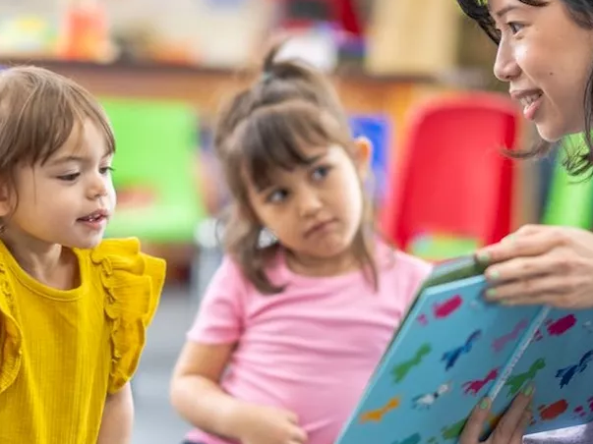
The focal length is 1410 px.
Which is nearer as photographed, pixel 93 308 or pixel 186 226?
pixel 93 308

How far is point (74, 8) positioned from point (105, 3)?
0.64m

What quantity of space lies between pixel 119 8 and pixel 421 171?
70.7 inches

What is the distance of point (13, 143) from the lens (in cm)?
127

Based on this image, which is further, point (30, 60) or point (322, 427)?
point (30, 60)

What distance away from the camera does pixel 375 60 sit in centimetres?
420

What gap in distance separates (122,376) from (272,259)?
0.43 metres

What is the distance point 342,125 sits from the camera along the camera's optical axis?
1743 millimetres

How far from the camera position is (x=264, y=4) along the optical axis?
4.38m

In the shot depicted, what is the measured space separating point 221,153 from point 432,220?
1.01 m

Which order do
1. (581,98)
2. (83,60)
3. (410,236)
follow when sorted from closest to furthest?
(581,98)
(410,236)
(83,60)

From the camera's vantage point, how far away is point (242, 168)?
1.72 m

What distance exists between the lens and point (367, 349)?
170 centimetres

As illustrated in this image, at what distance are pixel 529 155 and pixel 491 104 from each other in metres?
1.35

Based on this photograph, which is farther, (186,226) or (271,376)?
(186,226)

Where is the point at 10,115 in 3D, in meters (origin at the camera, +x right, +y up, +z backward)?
(-0.26, 0.10, -1.27)

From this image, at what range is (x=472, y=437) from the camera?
3.96 feet

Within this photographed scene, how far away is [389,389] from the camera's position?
3.49 feet

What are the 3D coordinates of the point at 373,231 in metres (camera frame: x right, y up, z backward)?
(0.10, -0.01, -1.79)

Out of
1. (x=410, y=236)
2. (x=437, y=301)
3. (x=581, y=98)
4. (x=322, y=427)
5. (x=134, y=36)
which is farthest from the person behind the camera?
(x=134, y=36)

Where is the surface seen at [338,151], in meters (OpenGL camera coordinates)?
(0.05, 0.08, -1.71)

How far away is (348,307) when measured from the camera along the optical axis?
1.71 metres

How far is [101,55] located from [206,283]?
938mm
